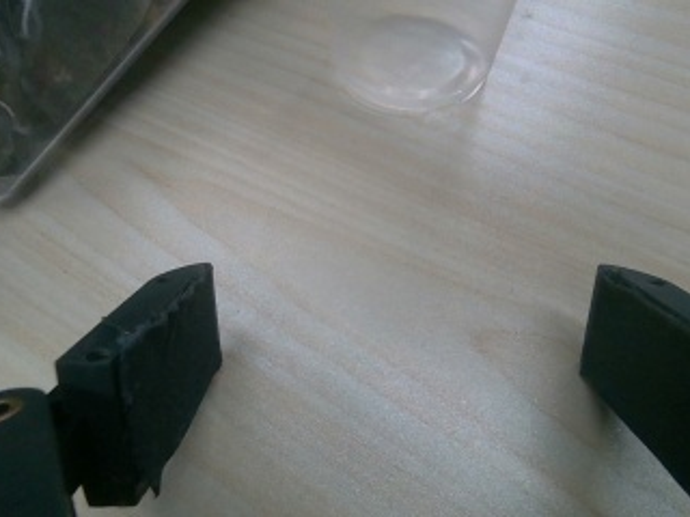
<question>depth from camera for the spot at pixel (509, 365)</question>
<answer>About 0.100 m.</answer>
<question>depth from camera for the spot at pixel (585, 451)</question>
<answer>About 0.091 m.</answer>
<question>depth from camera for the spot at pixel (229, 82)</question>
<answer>About 0.143 m.</answer>
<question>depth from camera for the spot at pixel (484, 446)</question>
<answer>About 0.092 m.</answer>
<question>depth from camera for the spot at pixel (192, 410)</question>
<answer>About 0.078 m.</answer>
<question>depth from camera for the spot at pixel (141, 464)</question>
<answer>About 0.063 m.</answer>
